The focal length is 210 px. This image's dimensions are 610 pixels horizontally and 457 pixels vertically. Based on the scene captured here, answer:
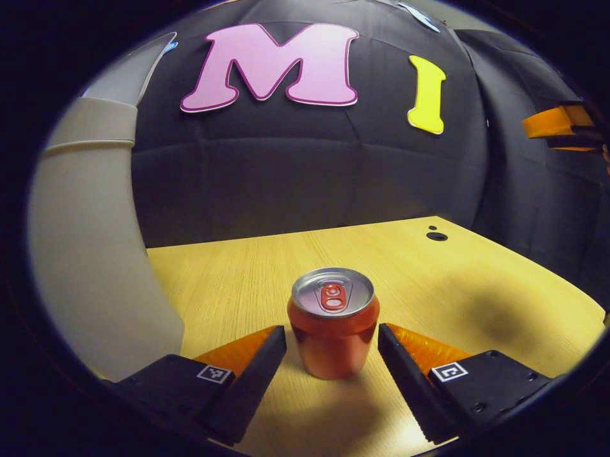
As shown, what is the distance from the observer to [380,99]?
34.4cm

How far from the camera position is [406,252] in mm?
375

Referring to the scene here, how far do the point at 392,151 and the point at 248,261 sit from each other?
423 mm

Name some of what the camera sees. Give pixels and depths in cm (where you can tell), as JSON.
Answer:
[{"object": "grey garbage bin", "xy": [90, 241]}, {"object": "wooden desktop", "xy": [446, 285], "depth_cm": 26.3}, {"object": "red pop can", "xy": [333, 324], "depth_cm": 10.3}]

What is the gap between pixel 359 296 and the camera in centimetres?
11.4

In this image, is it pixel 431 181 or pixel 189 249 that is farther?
pixel 431 181

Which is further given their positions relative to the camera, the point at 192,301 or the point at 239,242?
the point at 239,242

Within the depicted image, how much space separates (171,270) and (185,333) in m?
0.193

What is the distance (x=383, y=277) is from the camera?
30.6cm

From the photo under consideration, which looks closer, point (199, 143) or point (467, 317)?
point (467, 317)

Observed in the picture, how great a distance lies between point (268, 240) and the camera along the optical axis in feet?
1.485

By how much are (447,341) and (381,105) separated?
51.2cm

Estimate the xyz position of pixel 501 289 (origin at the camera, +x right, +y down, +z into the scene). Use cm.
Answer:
(34.7, 12.4, 21.9)

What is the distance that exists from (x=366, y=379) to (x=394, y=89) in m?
0.590

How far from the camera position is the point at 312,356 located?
0.403ft

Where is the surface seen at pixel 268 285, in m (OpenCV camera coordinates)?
(-0.060, 0.101, 0.307)

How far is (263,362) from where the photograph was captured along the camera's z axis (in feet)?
0.303

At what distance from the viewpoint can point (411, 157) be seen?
43.4 centimetres
